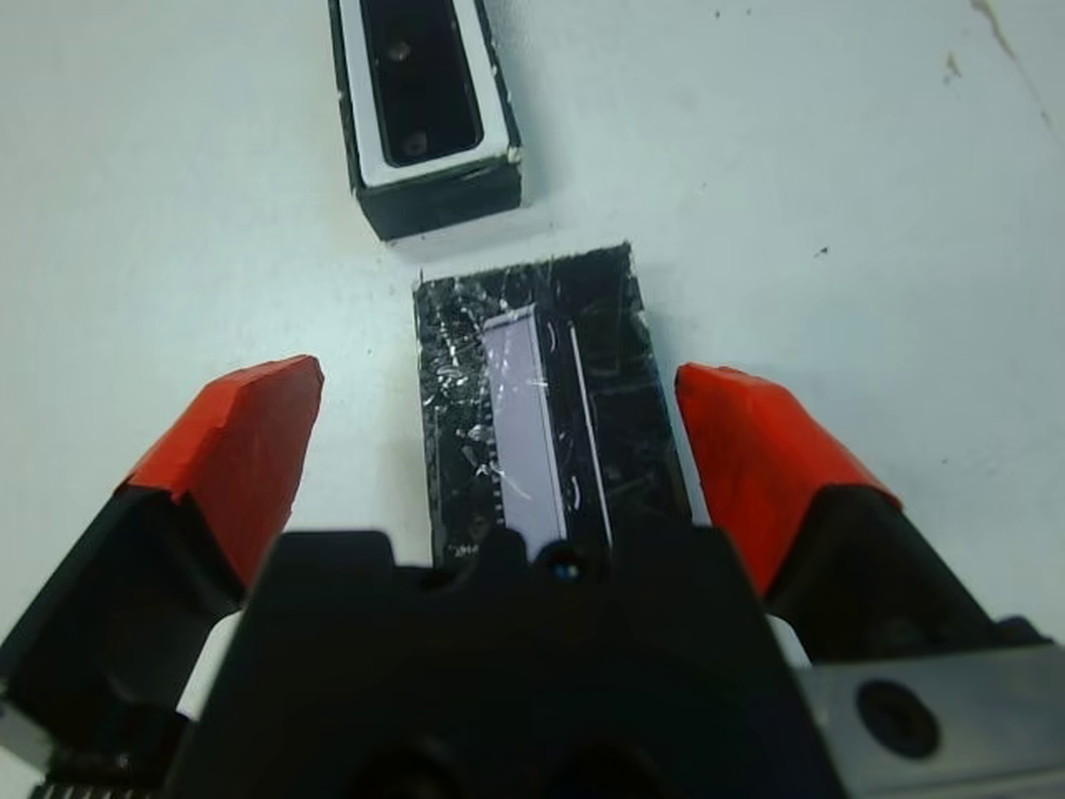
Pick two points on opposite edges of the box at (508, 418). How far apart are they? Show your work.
Actual span: about 5.5 cm
Edge pixels: (425, 434), (660, 390)
Span in pixels = sqrt((660 - 425)^2 + (434 - 390)^2) = 239 px
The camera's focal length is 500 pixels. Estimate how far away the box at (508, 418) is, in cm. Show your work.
Distance = focal length * actual span / span in pixels = 500 * 5.5 / 239 = 11.5 cm
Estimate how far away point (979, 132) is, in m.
0.134
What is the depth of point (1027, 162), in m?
0.129
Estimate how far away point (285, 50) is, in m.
0.190
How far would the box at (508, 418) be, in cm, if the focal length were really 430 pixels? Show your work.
Distance = focal length * actual span / span in pixels = 430 * 5.5 / 239 = 9.9 cm
